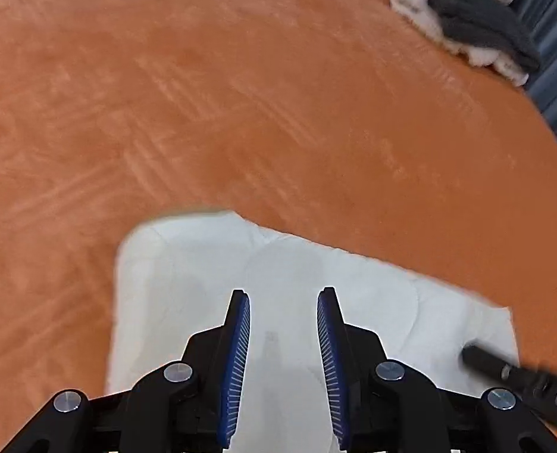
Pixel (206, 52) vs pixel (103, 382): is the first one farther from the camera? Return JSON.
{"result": true}
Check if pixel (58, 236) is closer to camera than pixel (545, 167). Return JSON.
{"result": true}
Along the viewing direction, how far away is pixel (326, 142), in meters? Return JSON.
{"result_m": 0.436}
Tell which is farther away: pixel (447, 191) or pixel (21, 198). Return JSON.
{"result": "pixel (447, 191)"}
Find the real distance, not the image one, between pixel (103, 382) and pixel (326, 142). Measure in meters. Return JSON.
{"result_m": 0.351}
